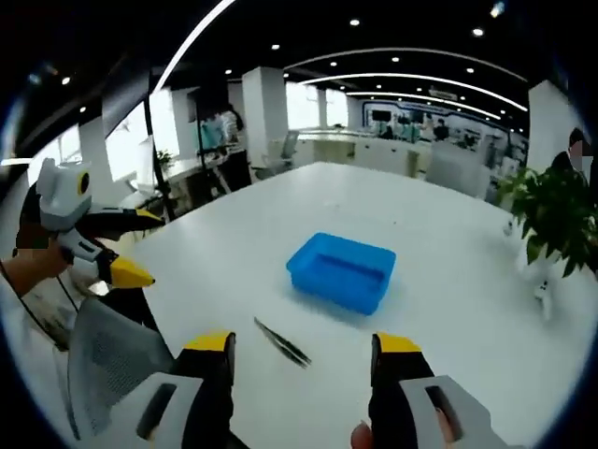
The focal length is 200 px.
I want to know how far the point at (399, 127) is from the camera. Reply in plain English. I'd estimate 15.3 feet.
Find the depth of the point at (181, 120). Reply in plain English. It's 9.8 feet away.
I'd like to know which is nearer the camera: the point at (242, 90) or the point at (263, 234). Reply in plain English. The point at (263, 234), I think.
